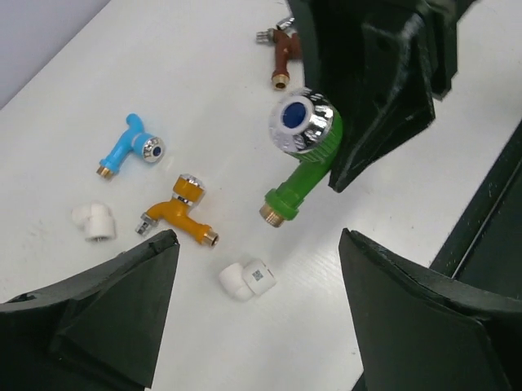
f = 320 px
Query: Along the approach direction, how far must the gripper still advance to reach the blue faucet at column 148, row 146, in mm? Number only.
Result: 261
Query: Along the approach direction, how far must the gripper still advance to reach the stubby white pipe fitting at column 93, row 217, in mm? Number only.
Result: 170
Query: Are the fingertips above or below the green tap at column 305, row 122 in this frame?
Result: below
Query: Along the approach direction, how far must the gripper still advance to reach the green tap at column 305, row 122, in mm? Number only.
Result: 58
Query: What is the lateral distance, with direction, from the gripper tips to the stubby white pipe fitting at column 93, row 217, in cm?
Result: 22.6 to the left
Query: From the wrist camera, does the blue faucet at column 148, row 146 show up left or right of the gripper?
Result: left
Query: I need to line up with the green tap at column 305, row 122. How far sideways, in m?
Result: 0.024 to the right
